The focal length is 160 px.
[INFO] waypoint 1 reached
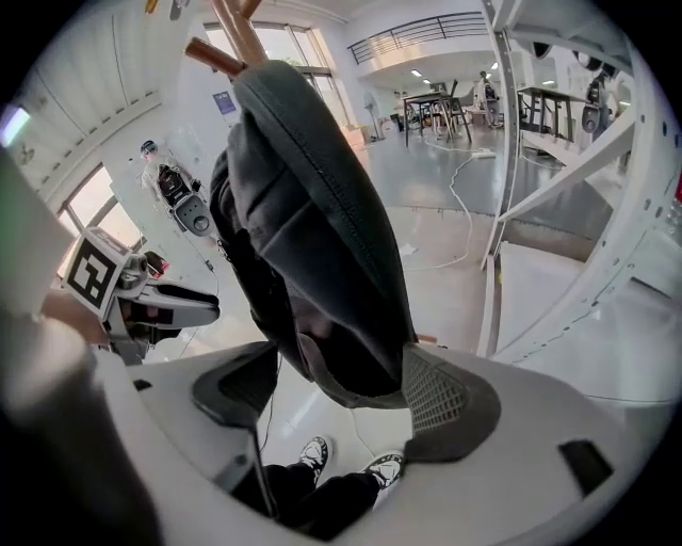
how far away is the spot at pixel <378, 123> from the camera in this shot Approx. 3.89 meters
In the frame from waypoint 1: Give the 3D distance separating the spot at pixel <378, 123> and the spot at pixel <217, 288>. Approx. 5.85 meters
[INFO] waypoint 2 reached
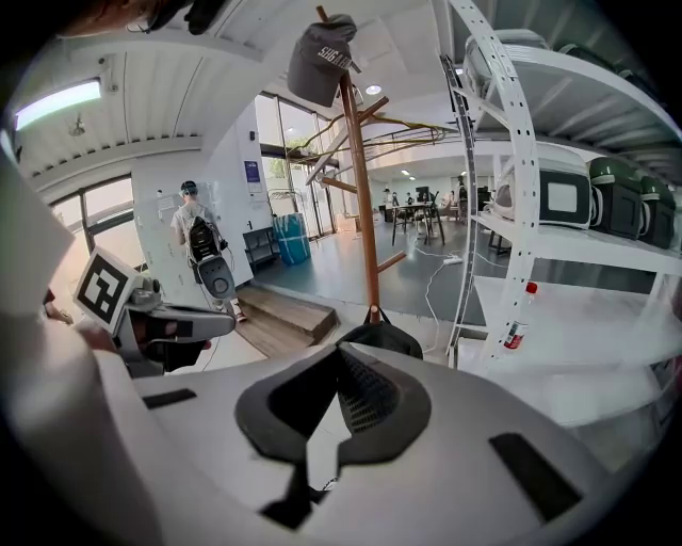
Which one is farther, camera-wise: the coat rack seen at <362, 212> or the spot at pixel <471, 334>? The spot at pixel <471, 334>
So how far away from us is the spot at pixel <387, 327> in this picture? Approx. 0.44 meters
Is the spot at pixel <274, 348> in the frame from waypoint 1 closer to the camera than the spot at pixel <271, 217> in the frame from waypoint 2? Yes
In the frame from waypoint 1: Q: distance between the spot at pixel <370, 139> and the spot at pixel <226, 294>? Approx. 5.20 meters
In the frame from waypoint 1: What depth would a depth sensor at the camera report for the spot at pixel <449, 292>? Approx. 0.69 meters
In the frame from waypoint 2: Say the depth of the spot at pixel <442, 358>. Approx. 0.98 meters
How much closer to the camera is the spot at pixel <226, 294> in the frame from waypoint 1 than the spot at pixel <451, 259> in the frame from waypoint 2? 0.53 meters
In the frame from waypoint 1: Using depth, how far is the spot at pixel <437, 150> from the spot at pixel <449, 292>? Approx. 1.79 meters
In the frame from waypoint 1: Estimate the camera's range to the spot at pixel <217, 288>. Approx. 1.48 meters
